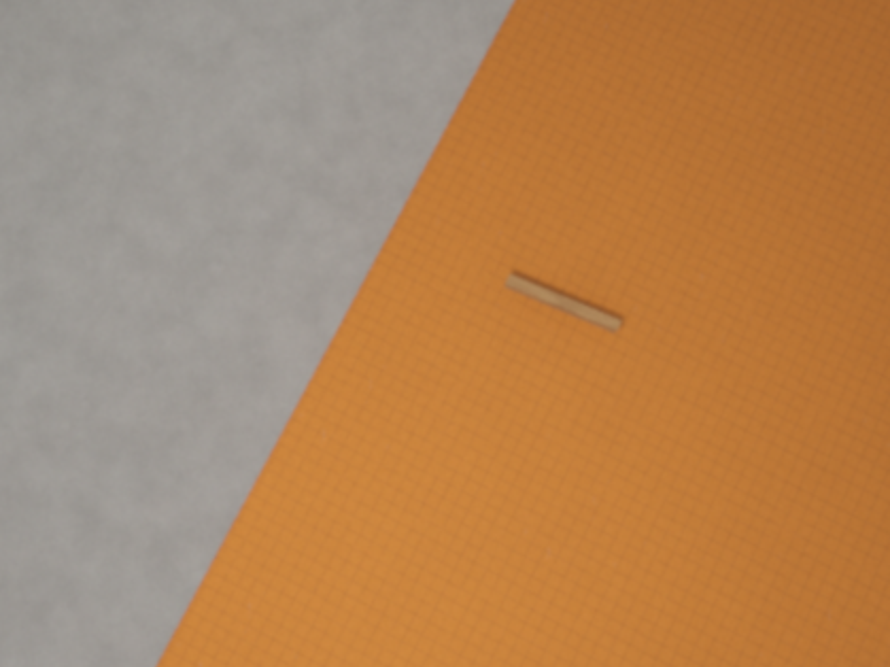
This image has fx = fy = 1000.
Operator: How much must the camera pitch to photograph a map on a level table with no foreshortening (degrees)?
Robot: 10
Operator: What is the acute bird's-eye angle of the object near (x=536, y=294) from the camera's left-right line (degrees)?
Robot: 24
